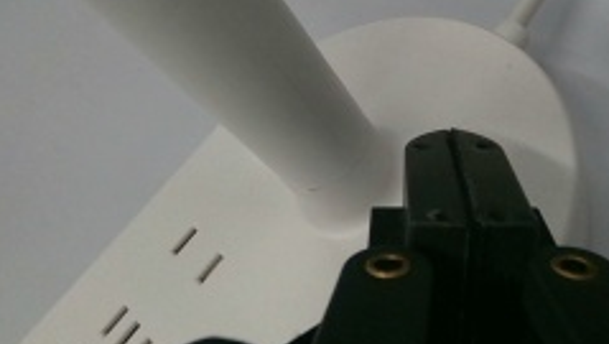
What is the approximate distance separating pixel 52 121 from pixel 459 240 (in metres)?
0.235

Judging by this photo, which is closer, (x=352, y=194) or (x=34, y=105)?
(x=352, y=194)

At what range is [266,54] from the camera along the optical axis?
88 millimetres

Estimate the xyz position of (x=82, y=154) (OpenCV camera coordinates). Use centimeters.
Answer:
(-8.8, -0.8, 23.9)

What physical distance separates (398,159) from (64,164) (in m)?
0.170

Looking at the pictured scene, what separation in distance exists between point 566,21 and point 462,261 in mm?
118

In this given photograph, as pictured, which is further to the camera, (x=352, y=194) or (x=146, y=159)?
(x=146, y=159)

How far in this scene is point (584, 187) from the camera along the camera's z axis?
11.2cm

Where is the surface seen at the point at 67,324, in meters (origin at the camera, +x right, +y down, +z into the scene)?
(-0.058, 0.038, 0.152)

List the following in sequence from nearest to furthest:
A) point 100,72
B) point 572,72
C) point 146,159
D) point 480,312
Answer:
point 480,312 → point 572,72 → point 146,159 → point 100,72

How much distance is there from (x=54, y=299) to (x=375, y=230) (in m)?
0.157

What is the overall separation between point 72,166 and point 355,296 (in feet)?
0.659

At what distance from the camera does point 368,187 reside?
0.383ft

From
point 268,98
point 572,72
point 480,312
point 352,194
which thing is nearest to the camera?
point 480,312

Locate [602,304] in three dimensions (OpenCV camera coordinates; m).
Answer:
(0.033, 0.015, 0.058)

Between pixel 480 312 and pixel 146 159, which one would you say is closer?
pixel 480 312

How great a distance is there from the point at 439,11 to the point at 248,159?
8.5 cm

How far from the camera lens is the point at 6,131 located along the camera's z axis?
278mm

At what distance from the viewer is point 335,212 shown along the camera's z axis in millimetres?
121

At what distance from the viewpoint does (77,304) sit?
154 mm

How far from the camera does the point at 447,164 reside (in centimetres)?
8.6

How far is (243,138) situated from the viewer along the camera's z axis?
105 mm

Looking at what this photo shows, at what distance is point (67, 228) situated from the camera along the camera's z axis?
221mm
